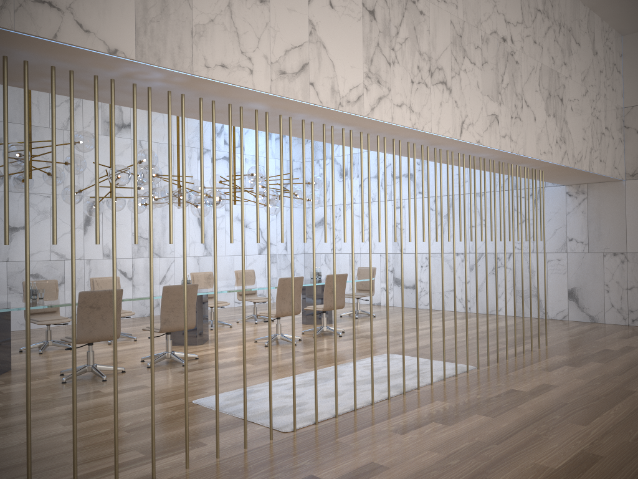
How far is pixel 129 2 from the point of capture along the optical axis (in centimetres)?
309

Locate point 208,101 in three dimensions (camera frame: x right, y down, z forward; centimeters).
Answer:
(-80, -100, 401)

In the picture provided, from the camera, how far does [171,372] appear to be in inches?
252

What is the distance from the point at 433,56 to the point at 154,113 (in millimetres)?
8218

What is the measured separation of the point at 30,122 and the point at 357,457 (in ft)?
19.0

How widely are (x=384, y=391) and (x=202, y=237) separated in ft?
8.65

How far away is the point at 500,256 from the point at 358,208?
391 cm

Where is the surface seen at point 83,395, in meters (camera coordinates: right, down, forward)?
(-2.33, 1.54, 5.48)

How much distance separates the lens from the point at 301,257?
49.4ft

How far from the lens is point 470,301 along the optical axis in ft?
38.0

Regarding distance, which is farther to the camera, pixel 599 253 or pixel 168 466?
pixel 599 253

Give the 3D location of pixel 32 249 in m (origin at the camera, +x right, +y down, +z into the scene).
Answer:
(-5.28, 0.19, 10.17)

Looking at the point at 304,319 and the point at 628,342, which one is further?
the point at 304,319

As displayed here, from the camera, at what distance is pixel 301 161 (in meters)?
15.1

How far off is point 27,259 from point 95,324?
11.1ft

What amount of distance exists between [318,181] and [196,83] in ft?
21.2

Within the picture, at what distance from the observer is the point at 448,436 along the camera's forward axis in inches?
163

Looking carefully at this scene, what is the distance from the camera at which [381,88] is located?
4.71 metres

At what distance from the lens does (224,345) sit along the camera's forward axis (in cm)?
812

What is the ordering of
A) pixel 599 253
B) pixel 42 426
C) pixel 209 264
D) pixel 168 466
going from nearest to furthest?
pixel 168 466 < pixel 42 426 < pixel 599 253 < pixel 209 264

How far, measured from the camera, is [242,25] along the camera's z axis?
3657 mm

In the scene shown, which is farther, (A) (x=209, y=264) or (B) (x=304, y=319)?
(A) (x=209, y=264)

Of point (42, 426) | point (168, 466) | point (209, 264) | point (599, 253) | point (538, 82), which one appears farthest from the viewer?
point (209, 264)
